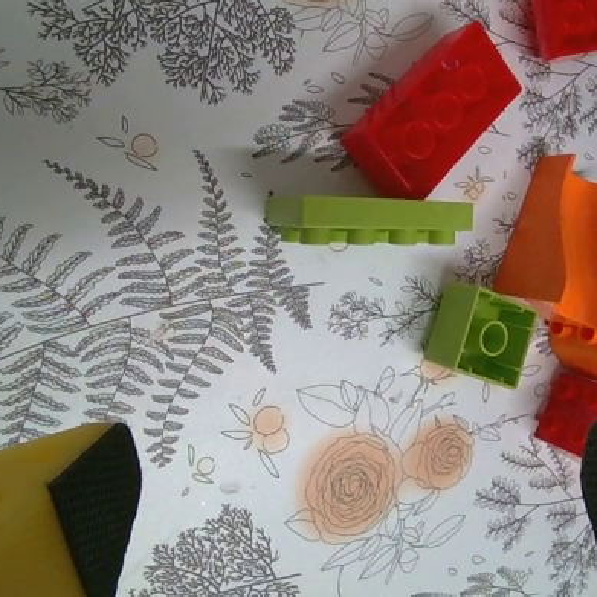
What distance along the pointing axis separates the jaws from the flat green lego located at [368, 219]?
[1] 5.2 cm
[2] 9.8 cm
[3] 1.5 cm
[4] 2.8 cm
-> 2
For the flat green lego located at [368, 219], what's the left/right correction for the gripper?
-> 0.4 cm right
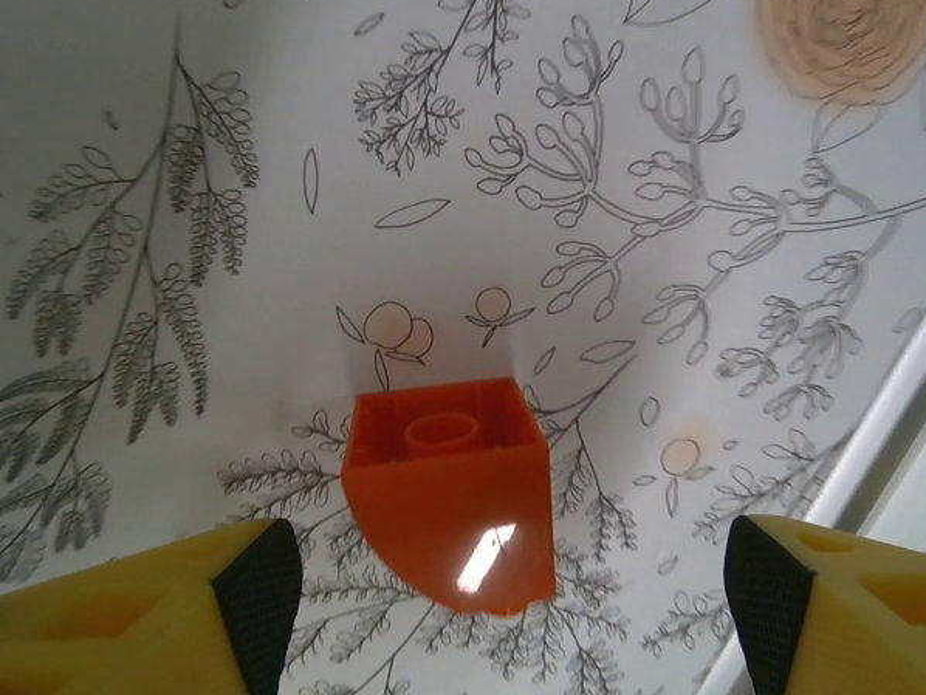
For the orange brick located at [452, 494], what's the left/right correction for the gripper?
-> 0.9 cm left
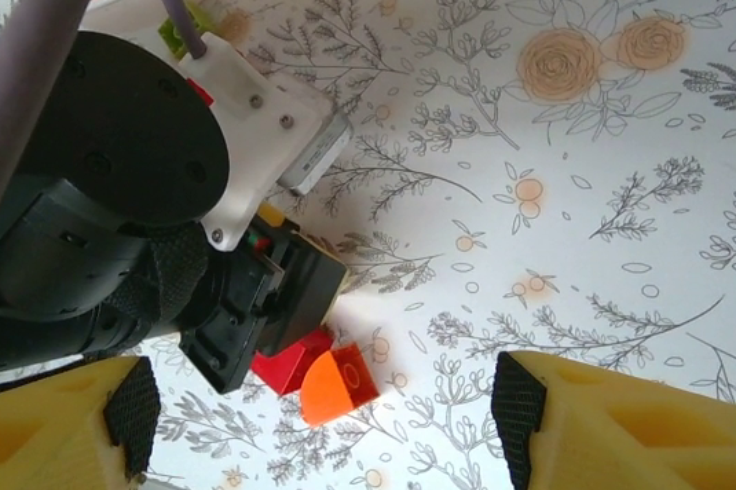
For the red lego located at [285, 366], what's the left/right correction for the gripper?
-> 1.8 cm left
